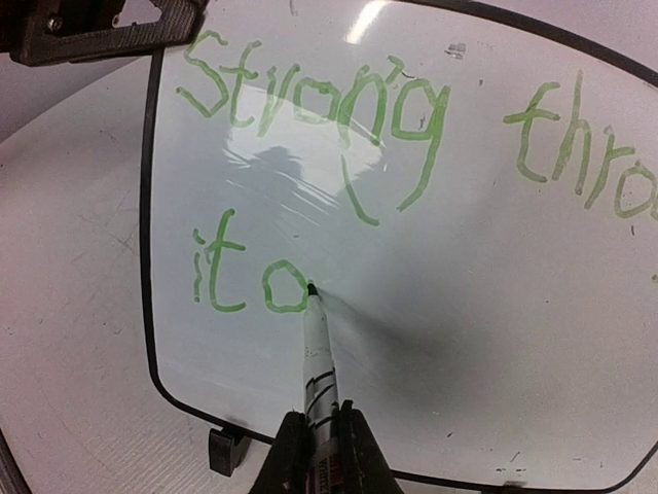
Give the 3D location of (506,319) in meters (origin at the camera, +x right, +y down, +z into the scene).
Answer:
(0.072, 0.028, 0.124)

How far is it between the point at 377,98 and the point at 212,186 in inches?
2.83

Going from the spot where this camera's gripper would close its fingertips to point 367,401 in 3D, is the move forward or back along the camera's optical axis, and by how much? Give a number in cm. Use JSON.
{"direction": "forward", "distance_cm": 5.5}

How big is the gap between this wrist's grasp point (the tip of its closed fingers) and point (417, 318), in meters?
0.06

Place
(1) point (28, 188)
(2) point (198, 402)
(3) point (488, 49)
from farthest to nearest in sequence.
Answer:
(1) point (28, 188), (2) point (198, 402), (3) point (488, 49)

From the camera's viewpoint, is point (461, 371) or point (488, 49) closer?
point (488, 49)

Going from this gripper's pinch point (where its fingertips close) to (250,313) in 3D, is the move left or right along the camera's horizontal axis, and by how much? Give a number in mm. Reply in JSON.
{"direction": "left", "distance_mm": 33}

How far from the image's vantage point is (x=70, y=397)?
0.19 m

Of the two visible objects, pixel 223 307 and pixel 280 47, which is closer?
pixel 280 47

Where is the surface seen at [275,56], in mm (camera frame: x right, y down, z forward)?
(-17, -69, 115)

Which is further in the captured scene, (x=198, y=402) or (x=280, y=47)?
(x=198, y=402)

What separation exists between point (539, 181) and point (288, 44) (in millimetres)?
101

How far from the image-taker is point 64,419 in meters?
0.18

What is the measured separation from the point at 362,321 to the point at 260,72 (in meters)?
0.10

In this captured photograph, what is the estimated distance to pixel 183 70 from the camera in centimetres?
12.3

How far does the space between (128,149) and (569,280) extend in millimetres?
411

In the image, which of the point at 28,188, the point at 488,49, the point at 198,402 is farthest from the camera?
the point at 28,188

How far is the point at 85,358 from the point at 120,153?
0.768 ft

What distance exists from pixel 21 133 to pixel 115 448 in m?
0.49

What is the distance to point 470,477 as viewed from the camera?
0.492 feet

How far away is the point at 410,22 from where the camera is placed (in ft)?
0.33

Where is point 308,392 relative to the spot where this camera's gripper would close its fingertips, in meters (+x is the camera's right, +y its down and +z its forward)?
(-0.006, -0.009, 0.003)

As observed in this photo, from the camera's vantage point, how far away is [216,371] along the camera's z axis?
0.16 meters

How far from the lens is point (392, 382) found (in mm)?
143

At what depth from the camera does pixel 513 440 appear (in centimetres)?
13.9

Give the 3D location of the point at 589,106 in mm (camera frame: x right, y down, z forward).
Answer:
(95, -50, 93)

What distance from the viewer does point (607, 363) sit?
0.383 feet
